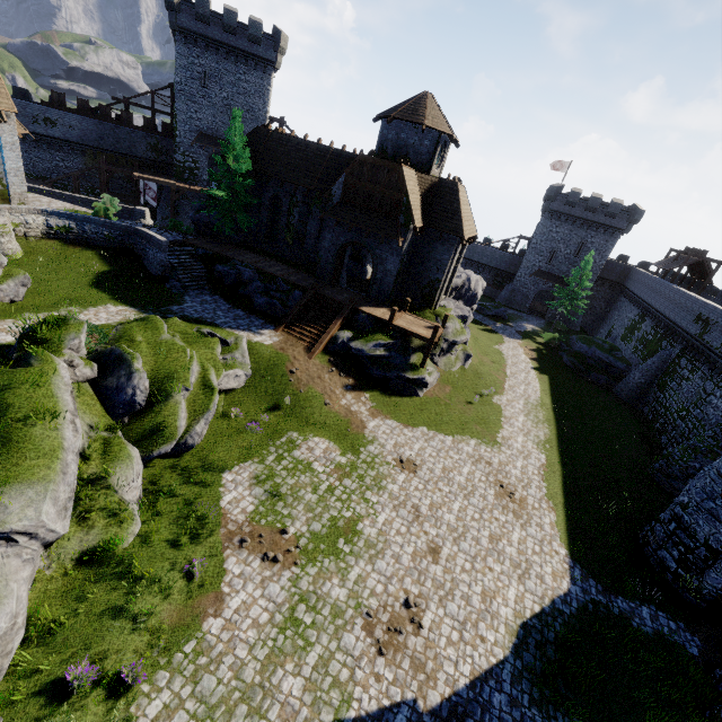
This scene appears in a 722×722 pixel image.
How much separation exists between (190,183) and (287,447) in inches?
1588

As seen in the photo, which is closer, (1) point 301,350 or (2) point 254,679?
(2) point 254,679

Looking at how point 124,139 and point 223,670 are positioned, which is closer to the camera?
point 223,670

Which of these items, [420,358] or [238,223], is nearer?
[420,358]

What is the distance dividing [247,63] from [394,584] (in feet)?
165

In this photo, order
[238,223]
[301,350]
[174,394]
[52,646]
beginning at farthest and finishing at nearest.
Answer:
[238,223] > [301,350] > [174,394] > [52,646]

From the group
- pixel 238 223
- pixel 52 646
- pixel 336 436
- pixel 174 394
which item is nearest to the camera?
pixel 52 646

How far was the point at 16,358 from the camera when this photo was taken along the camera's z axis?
13.1m

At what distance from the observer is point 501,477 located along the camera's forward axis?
19312mm

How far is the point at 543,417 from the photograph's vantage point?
26562 mm

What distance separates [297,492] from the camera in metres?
15.1

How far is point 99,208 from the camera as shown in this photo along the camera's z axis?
2636cm

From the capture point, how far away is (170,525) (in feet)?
40.8

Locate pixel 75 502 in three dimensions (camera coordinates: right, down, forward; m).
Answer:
(-8.90, 4.41, 11.23)

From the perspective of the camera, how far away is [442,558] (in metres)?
14.2

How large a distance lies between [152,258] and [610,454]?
3433 centimetres

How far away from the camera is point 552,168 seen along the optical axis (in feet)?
176

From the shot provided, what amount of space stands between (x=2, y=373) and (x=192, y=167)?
39.9 metres

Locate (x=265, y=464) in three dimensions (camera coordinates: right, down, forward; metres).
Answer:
(-4.24, 4.59, 16.05)

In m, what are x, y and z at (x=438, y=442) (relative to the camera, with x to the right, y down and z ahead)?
(4.41, 4.66, 20.58)

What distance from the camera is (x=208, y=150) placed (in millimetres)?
42406

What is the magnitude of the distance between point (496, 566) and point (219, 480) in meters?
11.7

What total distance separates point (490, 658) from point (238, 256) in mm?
27578
